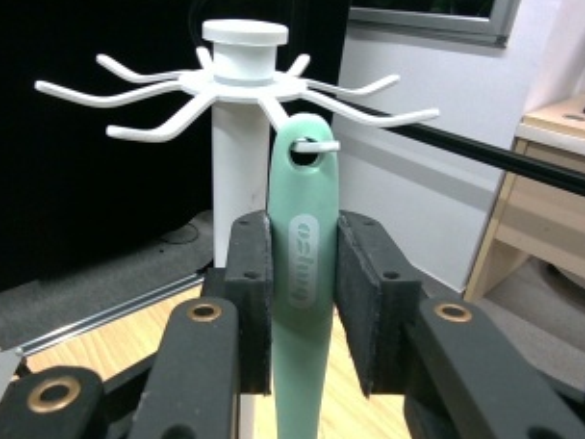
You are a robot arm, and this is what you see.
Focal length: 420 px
the white stand @ (243, 133) camera depth (m)	0.13
sensor-to-pixel (372, 191) distance (m)	1.77
depth of pixel (6, 124) (m)	1.09
pixel (372, 191) ↔ the white stand @ (243, 133) distance (m)	1.69
distance from camera to pixel (505, 45) (m)	1.25
nearer of pixel (464, 33) and pixel (260, 359)	pixel (260, 359)
pixel (572, 314) depth estimate (m)	1.72
sensor-to-pixel (12, 303) distance (m)	1.40
